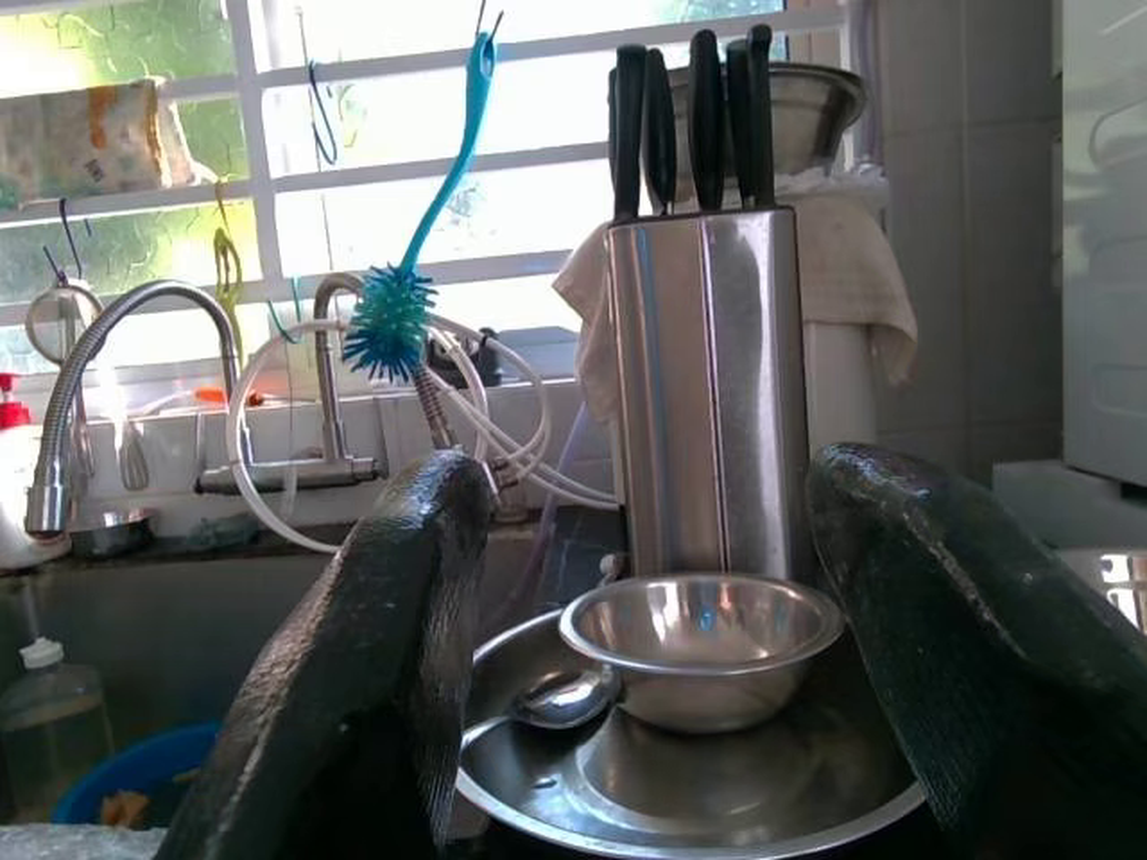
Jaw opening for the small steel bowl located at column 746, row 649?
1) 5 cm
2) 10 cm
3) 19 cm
2
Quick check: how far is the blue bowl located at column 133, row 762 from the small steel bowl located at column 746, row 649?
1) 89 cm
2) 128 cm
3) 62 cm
3
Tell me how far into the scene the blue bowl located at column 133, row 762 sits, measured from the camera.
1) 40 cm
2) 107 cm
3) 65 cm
3
